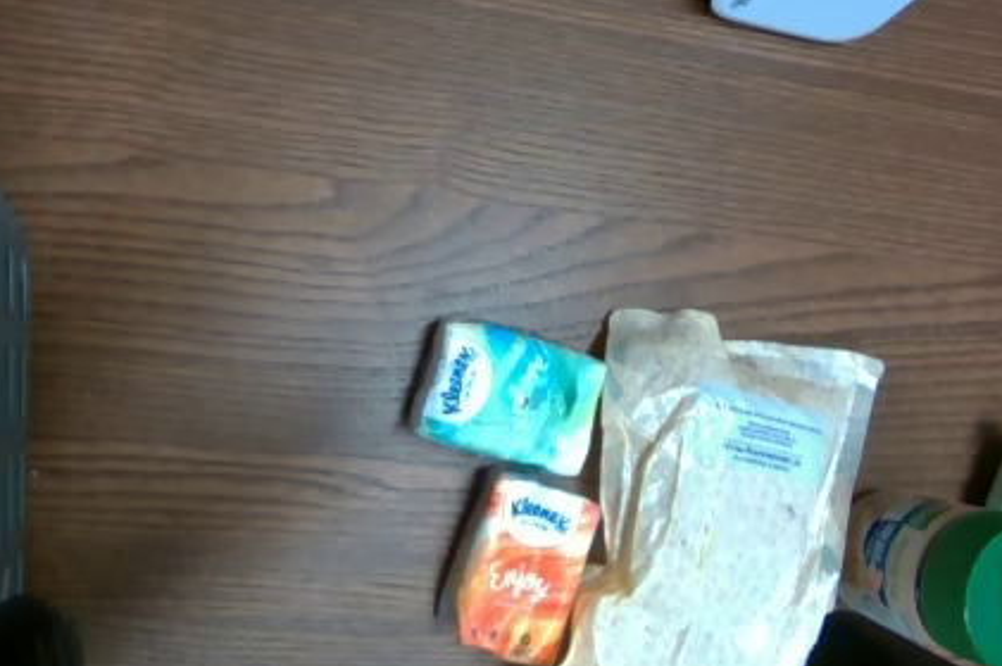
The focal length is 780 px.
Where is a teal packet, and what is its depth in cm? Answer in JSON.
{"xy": [510, 391], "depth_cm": 33.0}
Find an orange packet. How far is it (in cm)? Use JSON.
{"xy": [536, 522], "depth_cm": 33.6}
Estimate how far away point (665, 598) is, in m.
0.34
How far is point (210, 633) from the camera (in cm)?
33.3
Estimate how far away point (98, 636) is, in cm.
32.4
